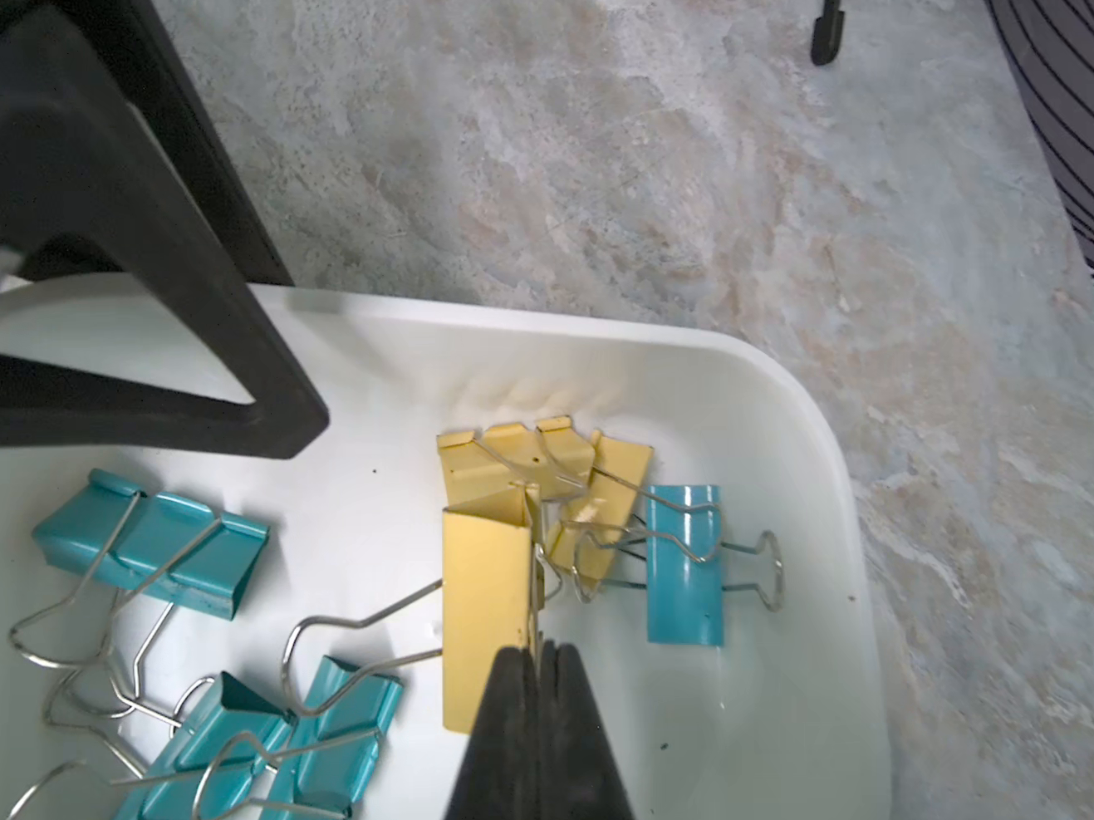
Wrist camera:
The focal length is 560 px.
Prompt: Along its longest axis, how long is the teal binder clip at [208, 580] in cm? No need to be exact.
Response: 5

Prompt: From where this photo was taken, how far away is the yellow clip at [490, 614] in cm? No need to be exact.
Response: 13

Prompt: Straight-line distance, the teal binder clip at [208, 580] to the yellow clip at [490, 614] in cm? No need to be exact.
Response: 8

